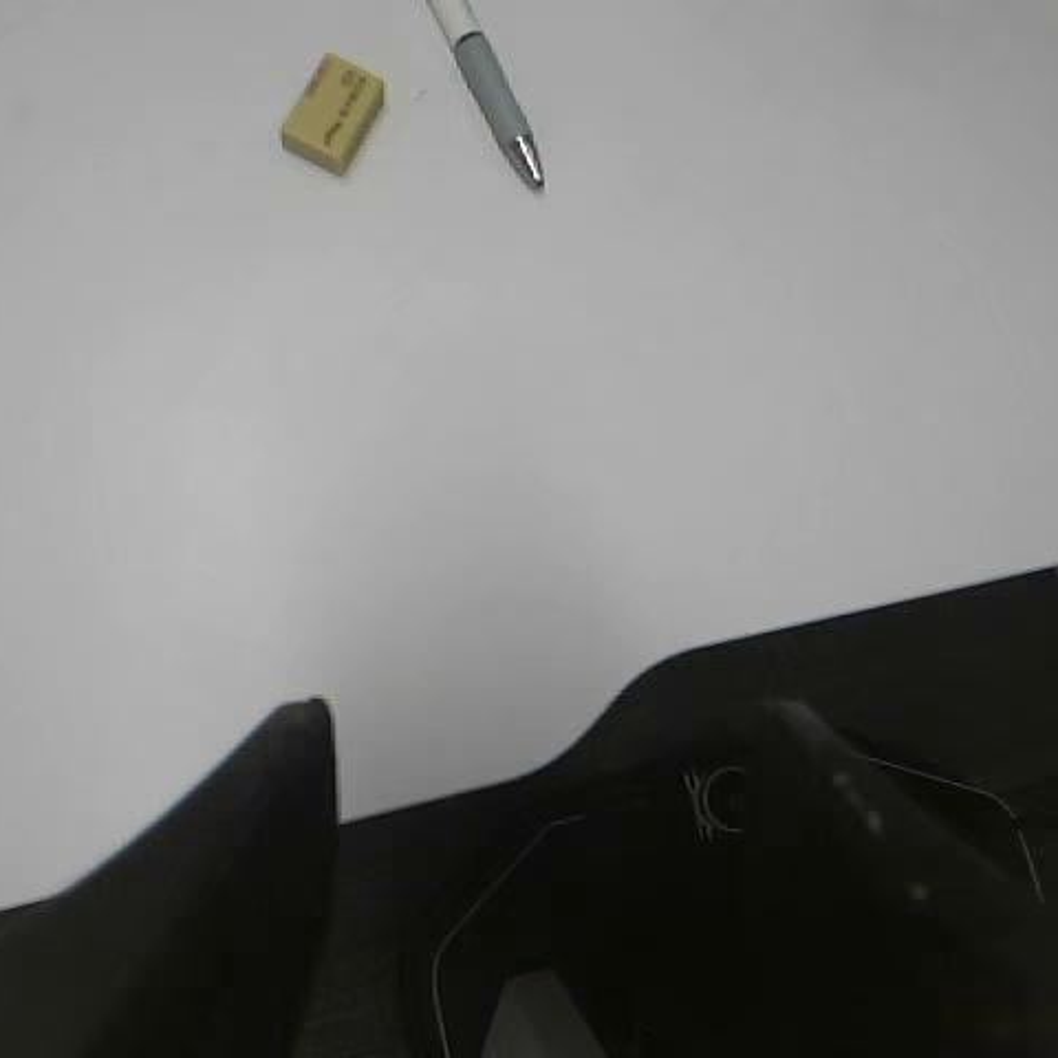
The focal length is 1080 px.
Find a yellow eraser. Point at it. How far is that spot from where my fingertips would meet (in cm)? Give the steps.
Where the fingertips would meet: pixel (540, 808), depth ≈ 12.0 cm
Yellow eraser: pixel (327, 126), depth ≈ 34.1 cm
Ahead = object depth − fingertip depth = 34.1 − 12.0 = 22.1 cm
Right of the fingertips ≈ -6.2 cm
Down from the fingertips ≈ -14.8 cm
Distance = √(ahead² + right² + down²) = √(22.1² + (-6.2)² + (-14.8)²) = 27.3 cm
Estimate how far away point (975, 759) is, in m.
1.163
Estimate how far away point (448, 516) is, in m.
0.329
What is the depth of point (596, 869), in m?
0.996
